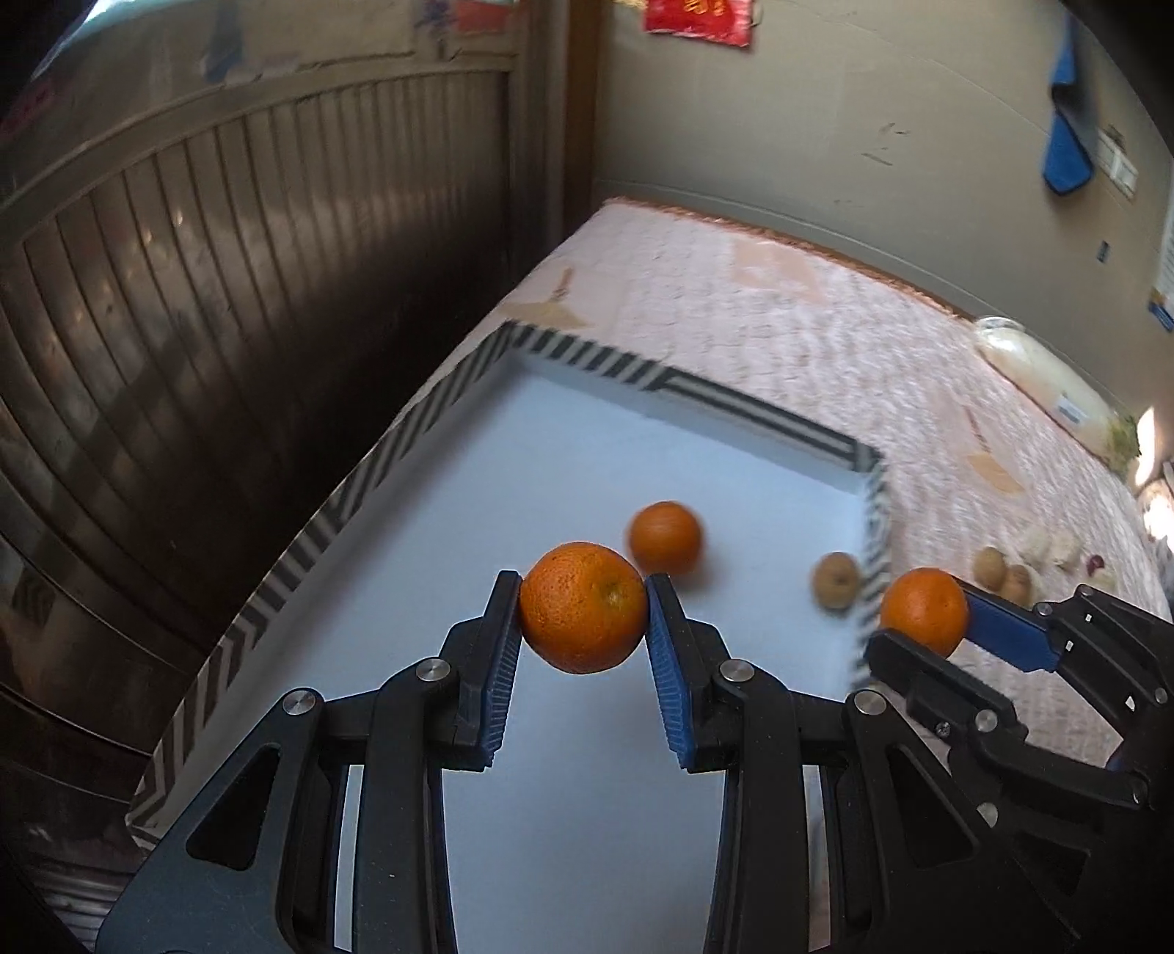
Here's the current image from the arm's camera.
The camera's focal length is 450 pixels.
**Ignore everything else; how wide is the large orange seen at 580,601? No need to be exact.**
3 centimetres.

